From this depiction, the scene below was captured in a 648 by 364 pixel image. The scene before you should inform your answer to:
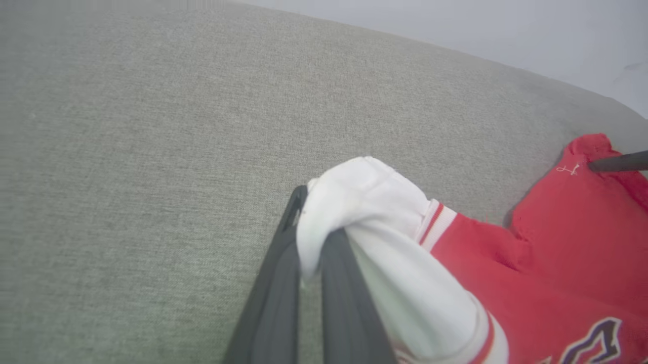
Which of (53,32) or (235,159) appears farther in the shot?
(53,32)

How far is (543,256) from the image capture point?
177mm

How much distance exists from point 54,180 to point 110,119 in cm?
5.3

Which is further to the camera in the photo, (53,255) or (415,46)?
(415,46)

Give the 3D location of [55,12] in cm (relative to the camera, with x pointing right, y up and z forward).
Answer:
(-28.2, 16.9, 24.2)

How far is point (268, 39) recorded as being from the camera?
0.898 ft

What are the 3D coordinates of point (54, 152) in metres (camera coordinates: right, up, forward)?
(-0.170, 0.012, 0.149)

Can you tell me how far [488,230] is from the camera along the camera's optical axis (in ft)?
0.56

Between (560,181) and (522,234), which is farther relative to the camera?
(560,181)

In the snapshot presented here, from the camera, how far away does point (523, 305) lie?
0.15 meters

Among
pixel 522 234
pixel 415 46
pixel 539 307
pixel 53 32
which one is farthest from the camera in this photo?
pixel 415 46

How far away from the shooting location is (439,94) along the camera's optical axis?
0.886ft

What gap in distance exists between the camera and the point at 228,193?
6.20 inches

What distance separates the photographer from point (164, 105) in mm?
186

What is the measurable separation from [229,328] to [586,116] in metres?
0.49

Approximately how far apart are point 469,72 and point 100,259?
405mm

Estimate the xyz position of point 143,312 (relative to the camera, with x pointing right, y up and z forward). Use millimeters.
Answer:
(-88, -68, 117)

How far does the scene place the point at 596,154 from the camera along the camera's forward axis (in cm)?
24.8

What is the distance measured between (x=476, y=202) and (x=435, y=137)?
0.07m

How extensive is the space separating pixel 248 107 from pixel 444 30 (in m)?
0.51

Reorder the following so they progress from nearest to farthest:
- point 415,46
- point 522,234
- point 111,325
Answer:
point 111,325 < point 522,234 < point 415,46

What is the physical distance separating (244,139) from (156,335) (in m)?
0.12

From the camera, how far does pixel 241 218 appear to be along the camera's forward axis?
15.1cm
